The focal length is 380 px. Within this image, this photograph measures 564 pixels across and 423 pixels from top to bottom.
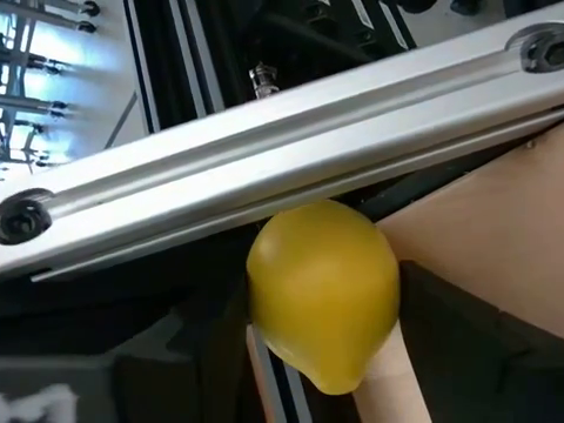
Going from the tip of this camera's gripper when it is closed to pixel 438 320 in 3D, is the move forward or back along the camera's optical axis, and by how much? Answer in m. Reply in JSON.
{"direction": "back", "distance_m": 0.031}

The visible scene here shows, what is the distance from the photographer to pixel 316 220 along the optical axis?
98mm

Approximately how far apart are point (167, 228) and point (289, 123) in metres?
0.033

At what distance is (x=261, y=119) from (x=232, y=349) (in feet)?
0.156

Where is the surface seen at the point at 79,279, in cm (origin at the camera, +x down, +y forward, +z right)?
(1.6, 9.0, -4.8)

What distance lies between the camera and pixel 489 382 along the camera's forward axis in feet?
0.202

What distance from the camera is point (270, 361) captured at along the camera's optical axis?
0.134 metres

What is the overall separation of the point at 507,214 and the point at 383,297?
0.035 meters

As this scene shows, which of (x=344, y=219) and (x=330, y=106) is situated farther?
(x=344, y=219)

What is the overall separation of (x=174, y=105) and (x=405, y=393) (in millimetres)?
154

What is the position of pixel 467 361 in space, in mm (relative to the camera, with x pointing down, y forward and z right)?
(27, 68, 34)

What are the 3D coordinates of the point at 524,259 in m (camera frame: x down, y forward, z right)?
(0.011, 0.084, 0.055)

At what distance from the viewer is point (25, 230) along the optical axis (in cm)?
7.5

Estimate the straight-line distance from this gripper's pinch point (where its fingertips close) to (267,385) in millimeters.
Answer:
55

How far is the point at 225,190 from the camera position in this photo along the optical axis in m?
0.074

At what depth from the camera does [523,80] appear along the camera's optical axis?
0.232 feet

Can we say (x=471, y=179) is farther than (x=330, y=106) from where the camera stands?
Yes

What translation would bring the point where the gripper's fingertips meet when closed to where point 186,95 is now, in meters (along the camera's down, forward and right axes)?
(-0.072, 0.065, -0.055)

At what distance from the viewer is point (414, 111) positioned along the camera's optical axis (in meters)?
0.073

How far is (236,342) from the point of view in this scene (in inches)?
3.26

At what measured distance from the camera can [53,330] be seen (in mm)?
88

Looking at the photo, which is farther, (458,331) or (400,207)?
(400,207)

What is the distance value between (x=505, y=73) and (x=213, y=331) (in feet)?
0.239

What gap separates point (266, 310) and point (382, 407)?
0.172ft

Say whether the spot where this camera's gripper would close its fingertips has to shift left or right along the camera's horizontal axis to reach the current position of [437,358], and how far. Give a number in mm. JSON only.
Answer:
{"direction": "right", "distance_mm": 21}
